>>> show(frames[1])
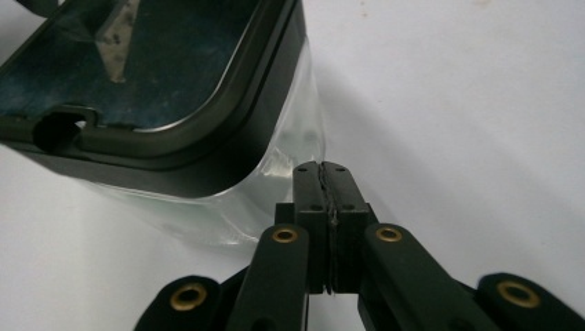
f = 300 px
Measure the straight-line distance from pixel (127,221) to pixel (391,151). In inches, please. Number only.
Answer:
5.3
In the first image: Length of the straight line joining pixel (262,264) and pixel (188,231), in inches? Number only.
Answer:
3.4
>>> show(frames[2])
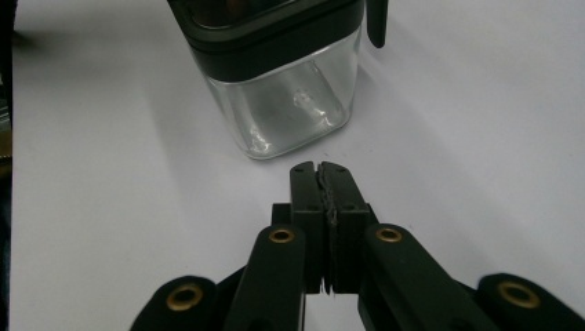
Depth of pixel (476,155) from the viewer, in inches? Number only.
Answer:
6.5
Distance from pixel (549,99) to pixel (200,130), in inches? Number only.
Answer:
8.3
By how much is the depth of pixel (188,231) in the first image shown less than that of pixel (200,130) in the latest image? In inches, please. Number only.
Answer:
2.1
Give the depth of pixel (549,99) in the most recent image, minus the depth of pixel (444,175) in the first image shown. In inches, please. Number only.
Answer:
1.7
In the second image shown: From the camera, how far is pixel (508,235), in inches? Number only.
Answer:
5.6
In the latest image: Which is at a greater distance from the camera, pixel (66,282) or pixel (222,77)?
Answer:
pixel (66,282)
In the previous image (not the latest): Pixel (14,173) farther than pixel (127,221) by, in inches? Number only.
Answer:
1.1
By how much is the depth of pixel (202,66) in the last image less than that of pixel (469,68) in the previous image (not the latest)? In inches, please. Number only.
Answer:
1.9
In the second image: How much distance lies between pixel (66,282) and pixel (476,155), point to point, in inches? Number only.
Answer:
8.8
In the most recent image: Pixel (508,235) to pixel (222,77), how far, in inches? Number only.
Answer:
5.9
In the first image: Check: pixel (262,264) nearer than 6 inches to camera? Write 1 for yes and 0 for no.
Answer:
1
